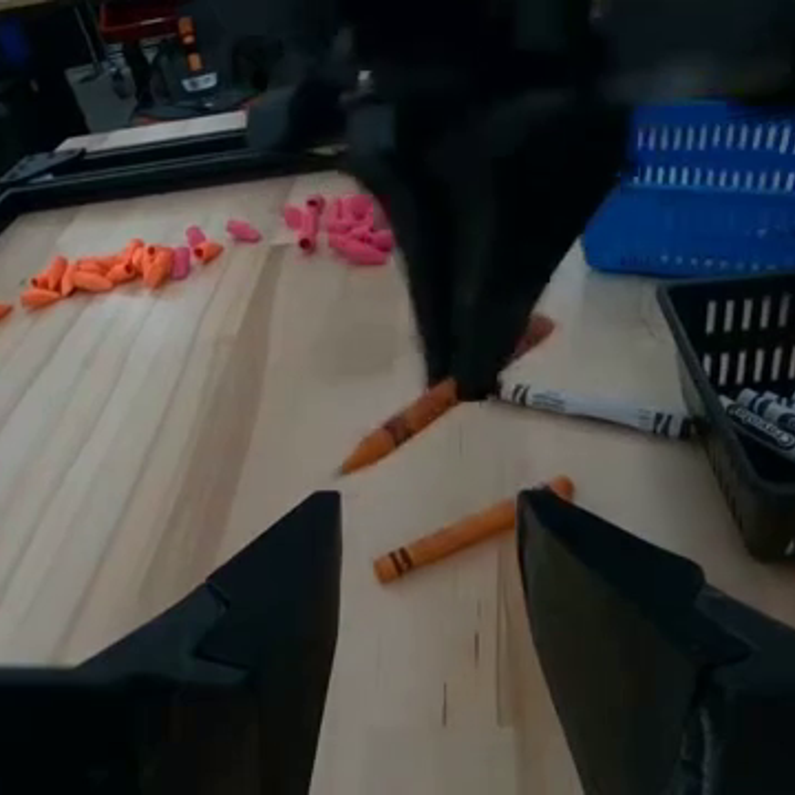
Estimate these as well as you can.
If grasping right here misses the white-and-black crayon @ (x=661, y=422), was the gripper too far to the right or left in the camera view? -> Left
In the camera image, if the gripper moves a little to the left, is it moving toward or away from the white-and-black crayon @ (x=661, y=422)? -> Away from
